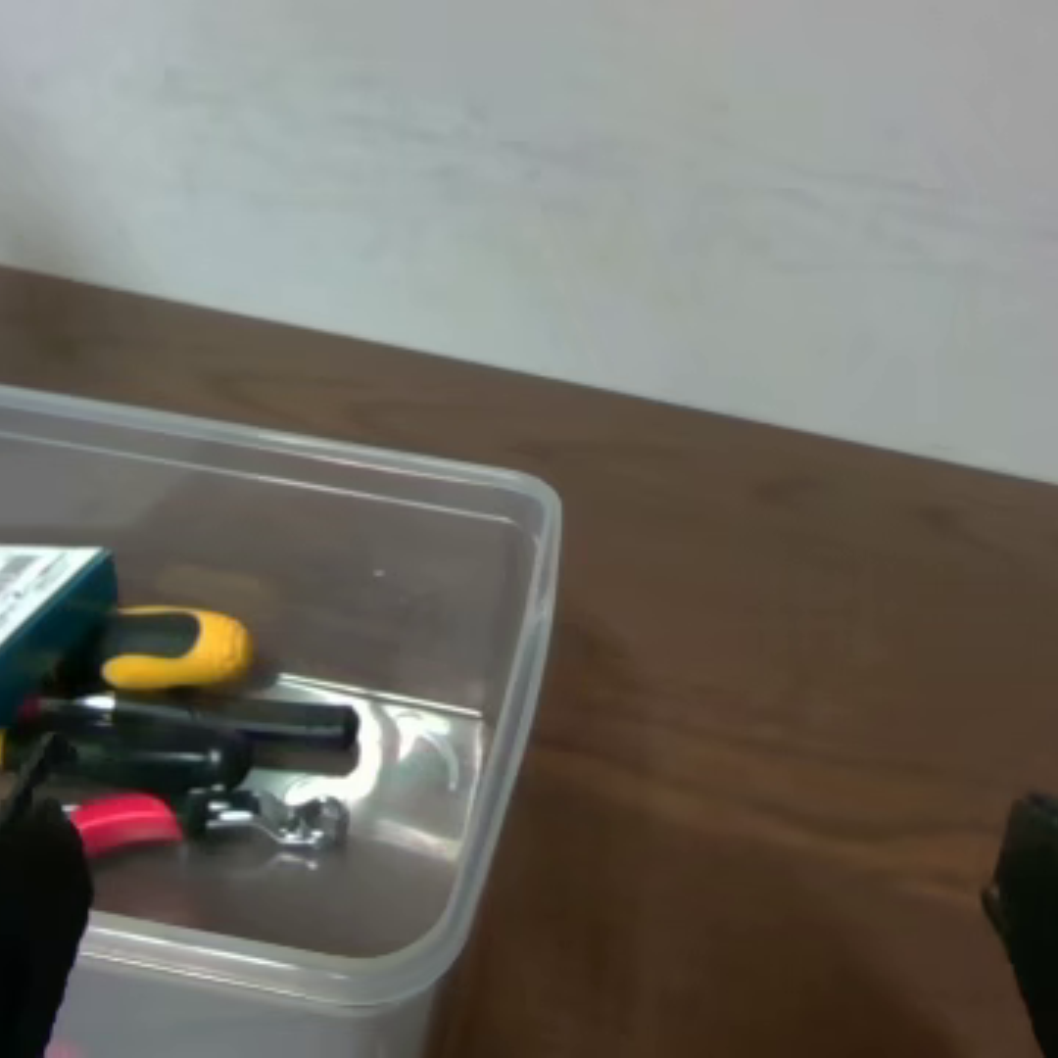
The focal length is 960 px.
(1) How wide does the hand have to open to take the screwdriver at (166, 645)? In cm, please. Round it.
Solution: 3 centimeters
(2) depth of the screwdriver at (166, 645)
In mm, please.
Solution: 325 millimeters
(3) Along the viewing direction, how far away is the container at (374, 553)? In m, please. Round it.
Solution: 0.33 meters
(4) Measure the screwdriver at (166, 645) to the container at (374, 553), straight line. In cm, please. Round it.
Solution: 8 centimeters
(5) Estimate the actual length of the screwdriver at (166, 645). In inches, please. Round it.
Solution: 2 inches
